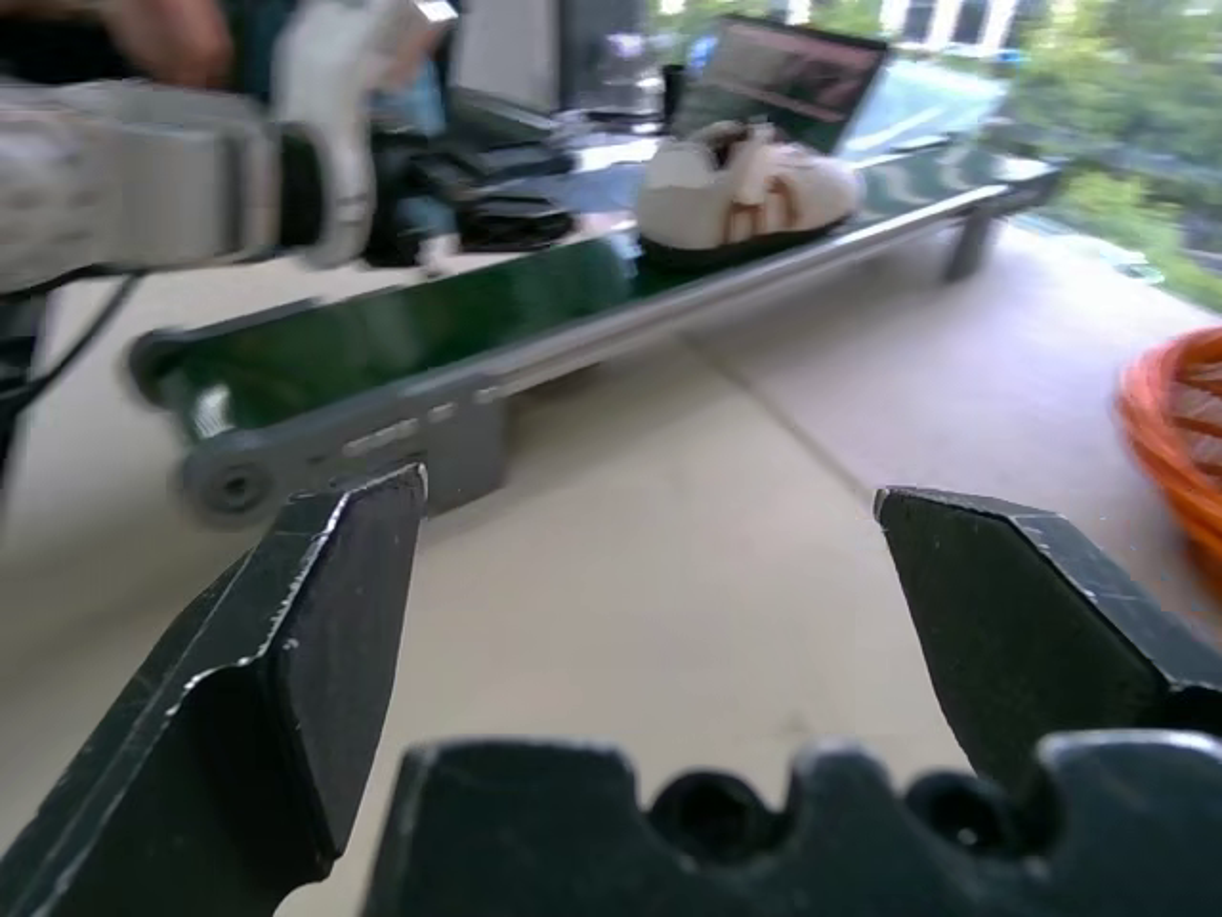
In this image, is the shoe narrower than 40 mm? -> no
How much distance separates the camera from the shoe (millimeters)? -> 362 mm
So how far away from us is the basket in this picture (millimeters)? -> 335 mm
